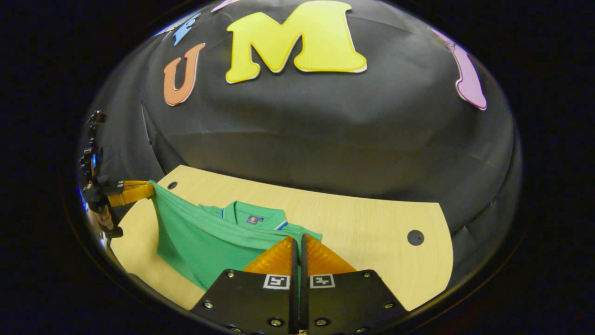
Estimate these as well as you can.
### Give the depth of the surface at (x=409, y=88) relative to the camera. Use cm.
approximately 19.1cm

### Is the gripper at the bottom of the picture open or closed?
It looks closed or very nearly closed, with its two jaws side by side and only a narrow gap between them.

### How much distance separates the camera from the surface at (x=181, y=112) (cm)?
approximately 39.4cm

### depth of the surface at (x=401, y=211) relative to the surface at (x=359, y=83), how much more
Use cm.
approximately 9.3cm

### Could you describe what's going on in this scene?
A green garment with a collar lies partly on a light wooden tabletop, and one side of it is being pulled up by an orange-tipped gripper on the left. Another gripper with orange tips sits in the foreground. Behind the table is a dark backdrop decorated with big colorful letters, all seen through a round, fisheye-like view.

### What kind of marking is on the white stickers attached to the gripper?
Black, square, code-like patterns

